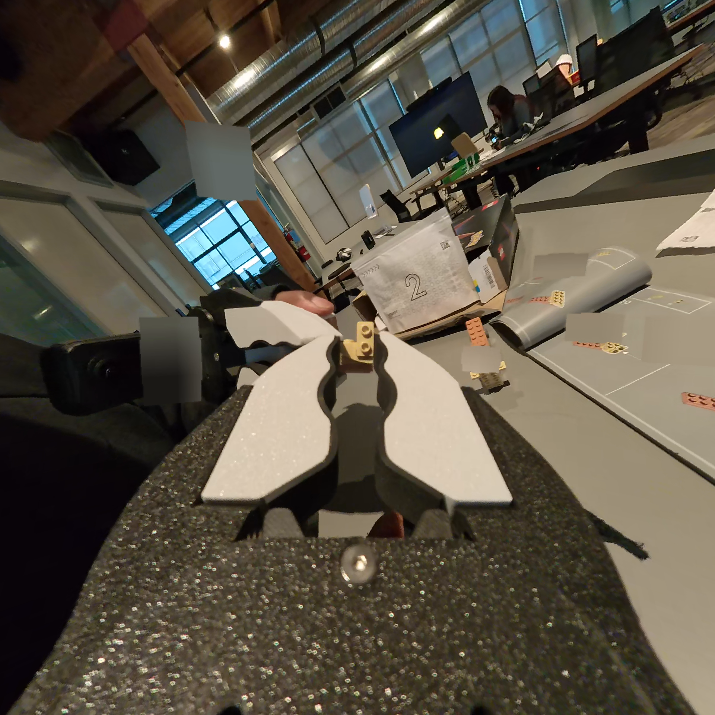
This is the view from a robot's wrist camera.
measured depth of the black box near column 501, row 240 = 46.4 cm
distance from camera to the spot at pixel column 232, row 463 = 7.0 cm
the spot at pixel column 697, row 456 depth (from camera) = 16.5 cm
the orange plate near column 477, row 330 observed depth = 33.2 cm
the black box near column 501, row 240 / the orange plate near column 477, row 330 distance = 22.0 cm
